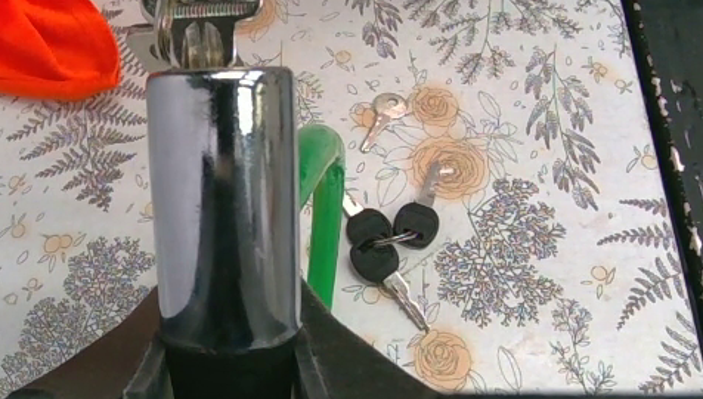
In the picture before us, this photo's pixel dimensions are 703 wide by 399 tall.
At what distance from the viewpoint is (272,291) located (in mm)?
90

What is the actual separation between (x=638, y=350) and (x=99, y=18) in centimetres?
36.3

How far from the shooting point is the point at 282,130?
3.44 inches

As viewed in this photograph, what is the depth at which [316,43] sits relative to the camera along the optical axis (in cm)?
40.4

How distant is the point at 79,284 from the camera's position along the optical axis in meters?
0.323

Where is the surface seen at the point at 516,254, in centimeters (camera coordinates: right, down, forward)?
(8.1, 2.8, 33.8)

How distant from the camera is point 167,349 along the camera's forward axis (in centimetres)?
9.3

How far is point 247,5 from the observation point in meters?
0.091

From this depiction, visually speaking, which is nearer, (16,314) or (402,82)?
(16,314)

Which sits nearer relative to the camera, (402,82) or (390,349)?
(390,349)

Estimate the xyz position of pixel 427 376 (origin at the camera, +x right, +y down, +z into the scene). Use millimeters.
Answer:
(34, 83, 308)

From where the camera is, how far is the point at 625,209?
35.2 cm

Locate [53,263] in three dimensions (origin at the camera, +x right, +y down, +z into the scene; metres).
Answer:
(-0.164, 0.036, 0.328)

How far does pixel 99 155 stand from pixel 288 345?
30.6cm

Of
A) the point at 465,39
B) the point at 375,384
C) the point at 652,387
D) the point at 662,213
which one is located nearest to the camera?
the point at 375,384

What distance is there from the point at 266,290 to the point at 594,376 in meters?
0.261

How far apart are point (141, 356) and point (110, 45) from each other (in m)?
0.351

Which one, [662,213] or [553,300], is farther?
[662,213]

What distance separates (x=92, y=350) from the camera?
88 mm

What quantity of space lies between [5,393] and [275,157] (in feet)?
0.932

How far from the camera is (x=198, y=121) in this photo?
8.2 centimetres

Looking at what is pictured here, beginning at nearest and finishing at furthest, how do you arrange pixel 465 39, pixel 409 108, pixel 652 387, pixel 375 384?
pixel 375 384 < pixel 652 387 < pixel 409 108 < pixel 465 39

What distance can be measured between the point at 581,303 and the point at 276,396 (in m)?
0.263
